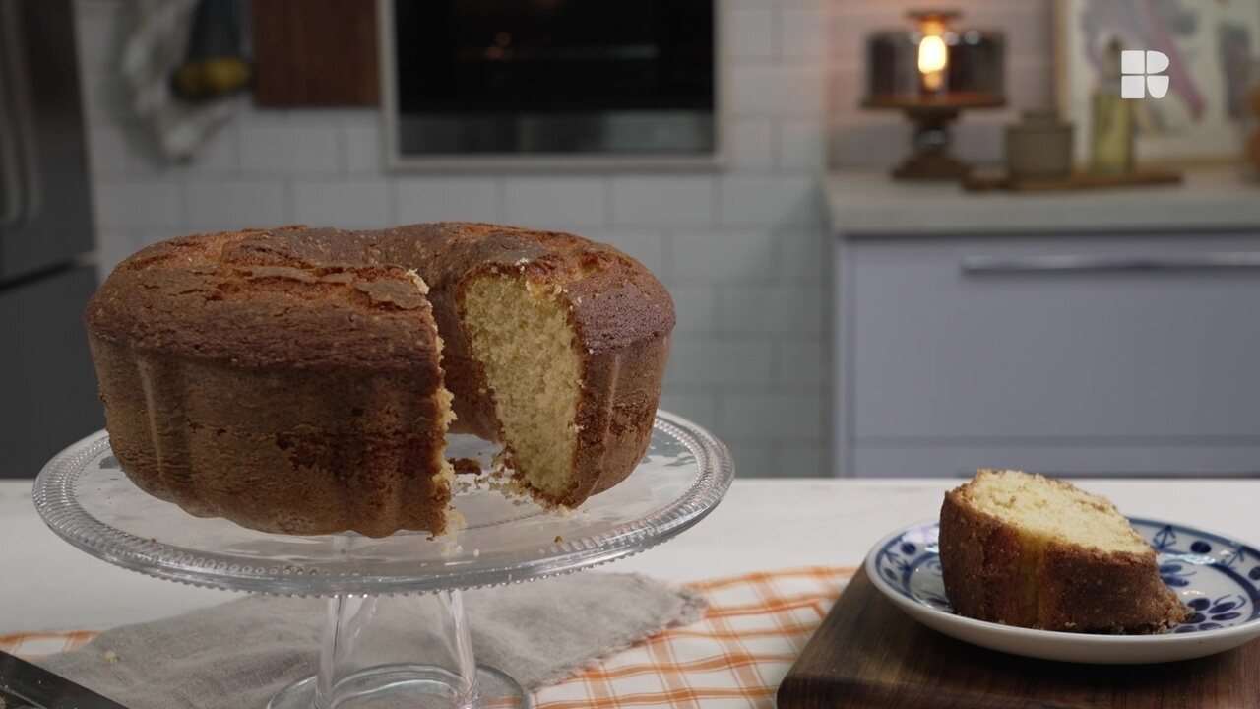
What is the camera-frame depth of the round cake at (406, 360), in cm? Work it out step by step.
Edges: (91, 357), (669, 357)
True size parallel to the image plane ~ 37.8 cm
Apparent size = 669 - 91 = 578 px
Focal length ~ 1360 px
Depth = focal length * true size / apparent size = 1360 * 37.8 / 578 = 88.9 cm
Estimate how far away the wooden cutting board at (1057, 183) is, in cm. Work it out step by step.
Edges: (961, 181), (1183, 181)
True size parallel to the image plane ~ 40.5 cm
Apparent size = 1183 - 961 = 222 px
Depth = focal length * true size / apparent size = 1360 * 40.5 / 222 = 248.1 cm
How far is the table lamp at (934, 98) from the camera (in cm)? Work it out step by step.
Edges: (933, 9), (933, 180)
True size parallel to the image plane ~ 34.5 cm
Apparent size = 180 - 9 = 171 px
Depth = focal length * true size / apparent size = 1360 * 34.5 / 171 = 274.4 cm
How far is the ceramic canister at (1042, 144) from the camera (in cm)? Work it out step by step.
Edges: (1038, 109), (1038, 178)
True size parallel to the image plane ~ 12.7 cm
Apparent size = 178 - 109 = 69 px
Depth = focal length * true size / apparent size = 1360 * 12.7 / 69 = 250.3 cm
